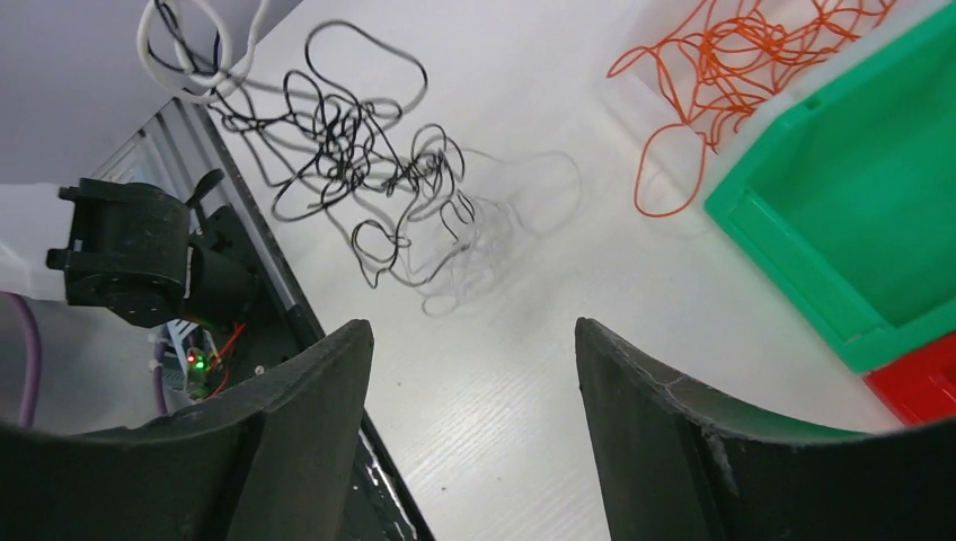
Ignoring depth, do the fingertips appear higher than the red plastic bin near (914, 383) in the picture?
yes
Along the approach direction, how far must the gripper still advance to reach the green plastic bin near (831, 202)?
136mm
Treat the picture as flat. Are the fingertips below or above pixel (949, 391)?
above
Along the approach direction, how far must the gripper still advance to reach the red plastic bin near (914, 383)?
19mm
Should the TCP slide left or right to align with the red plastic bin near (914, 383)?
right
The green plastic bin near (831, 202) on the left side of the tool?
no
